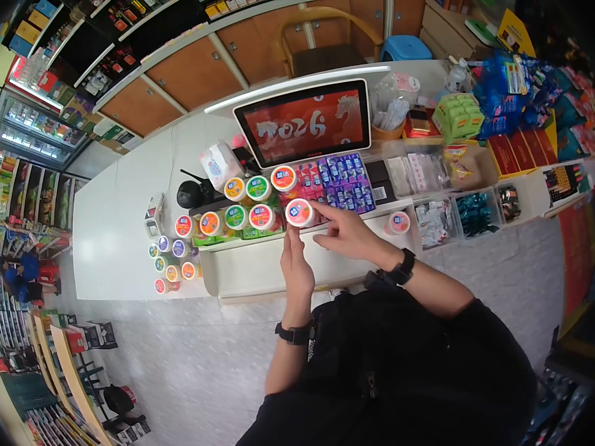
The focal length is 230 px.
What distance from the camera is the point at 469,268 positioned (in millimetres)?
1293

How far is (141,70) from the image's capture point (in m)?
1.07

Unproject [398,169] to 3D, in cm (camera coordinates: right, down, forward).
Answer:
(28.5, -15.0, 58.7)

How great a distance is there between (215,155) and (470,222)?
0.85m

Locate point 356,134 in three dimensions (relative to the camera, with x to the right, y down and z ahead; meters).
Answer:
(0.125, -0.185, 0.442)

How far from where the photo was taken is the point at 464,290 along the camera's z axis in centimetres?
30.6

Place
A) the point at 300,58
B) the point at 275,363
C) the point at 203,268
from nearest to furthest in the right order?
1. the point at 275,363
2. the point at 203,268
3. the point at 300,58

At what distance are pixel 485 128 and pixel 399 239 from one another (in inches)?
17.67

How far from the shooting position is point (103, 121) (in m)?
1.33

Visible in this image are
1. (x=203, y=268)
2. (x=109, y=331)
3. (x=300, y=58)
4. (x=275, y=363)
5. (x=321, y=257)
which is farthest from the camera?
(x=109, y=331)

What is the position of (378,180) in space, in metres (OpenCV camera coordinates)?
(0.203, -0.106, 0.539)

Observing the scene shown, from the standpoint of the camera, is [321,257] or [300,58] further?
[300,58]

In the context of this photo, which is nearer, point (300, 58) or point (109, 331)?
point (300, 58)

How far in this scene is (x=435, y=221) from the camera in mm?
638

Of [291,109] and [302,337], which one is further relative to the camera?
[291,109]

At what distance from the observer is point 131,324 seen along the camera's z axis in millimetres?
1746

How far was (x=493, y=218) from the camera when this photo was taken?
0.60 metres

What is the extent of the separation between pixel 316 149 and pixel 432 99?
1.794 ft

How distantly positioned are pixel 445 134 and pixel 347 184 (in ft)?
1.06

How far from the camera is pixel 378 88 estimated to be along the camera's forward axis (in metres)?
0.46

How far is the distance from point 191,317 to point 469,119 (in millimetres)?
2013

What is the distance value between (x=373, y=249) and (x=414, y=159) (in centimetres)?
39.3

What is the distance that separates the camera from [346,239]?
0.36 metres
